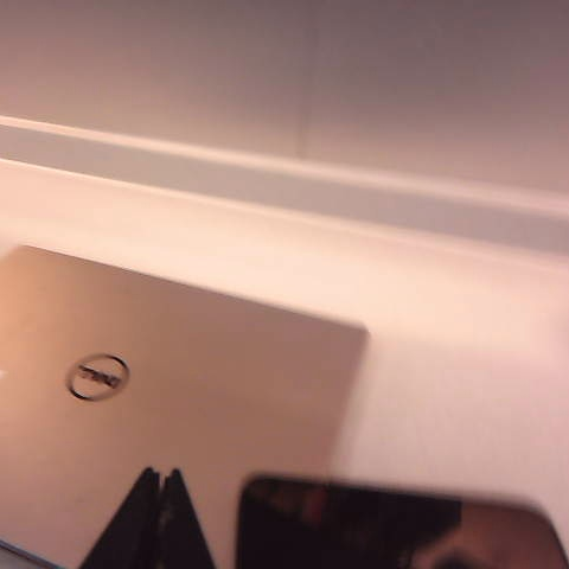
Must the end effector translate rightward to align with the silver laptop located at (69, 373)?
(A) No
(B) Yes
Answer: A
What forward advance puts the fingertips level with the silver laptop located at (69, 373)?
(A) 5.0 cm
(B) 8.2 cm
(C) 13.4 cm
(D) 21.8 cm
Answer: D
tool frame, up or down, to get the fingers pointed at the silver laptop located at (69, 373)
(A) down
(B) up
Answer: A
